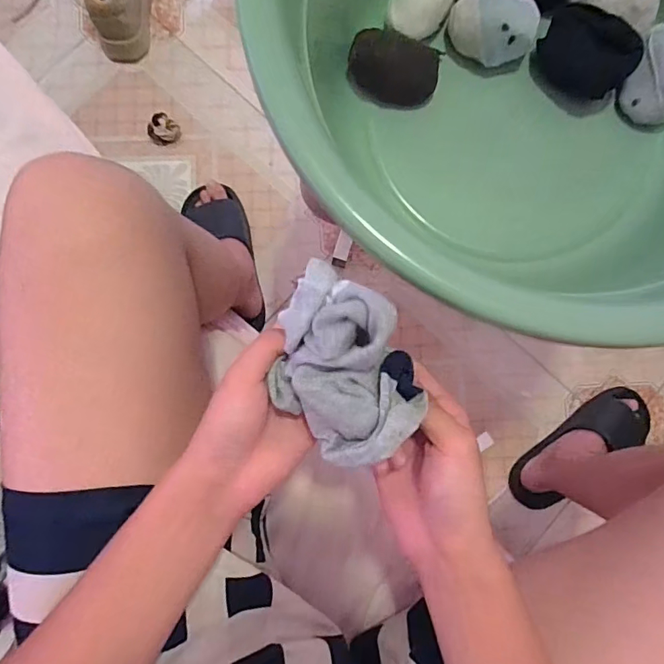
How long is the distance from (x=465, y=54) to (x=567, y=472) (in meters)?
0.553

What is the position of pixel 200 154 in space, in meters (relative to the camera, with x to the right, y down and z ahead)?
(-0.242, -0.326, 0.902)

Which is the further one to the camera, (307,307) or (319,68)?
(319,68)

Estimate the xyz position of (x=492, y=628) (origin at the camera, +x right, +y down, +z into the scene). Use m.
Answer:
(0.100, 0.184, 0.292)

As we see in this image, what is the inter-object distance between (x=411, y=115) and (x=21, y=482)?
1.482ft

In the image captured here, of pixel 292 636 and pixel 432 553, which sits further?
pixel 292 636

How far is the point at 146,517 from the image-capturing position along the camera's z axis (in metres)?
0.297

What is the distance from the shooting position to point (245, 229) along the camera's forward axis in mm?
872

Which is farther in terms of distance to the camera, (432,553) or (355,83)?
(355,83)

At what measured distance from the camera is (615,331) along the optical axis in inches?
11.51

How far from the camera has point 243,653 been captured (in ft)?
1.186

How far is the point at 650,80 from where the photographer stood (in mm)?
447

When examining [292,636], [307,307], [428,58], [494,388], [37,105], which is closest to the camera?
[307,307]

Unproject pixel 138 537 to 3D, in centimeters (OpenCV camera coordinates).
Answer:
(-11.9, 12.6, 29.5)

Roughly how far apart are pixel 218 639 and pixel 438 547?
185 millimetres

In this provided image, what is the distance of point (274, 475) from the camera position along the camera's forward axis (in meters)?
0.315

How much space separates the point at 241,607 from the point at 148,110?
2.823 ft

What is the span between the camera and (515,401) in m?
0.868

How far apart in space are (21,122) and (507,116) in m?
0.520

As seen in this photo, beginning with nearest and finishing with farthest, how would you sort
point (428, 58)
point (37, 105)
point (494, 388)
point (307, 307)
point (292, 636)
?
point (307, 307), point (292, 636), point (428, 58), point (37, 105), point (494, 388)

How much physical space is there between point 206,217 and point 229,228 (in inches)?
1.71

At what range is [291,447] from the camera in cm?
32.8

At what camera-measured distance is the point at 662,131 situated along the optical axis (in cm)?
47.1
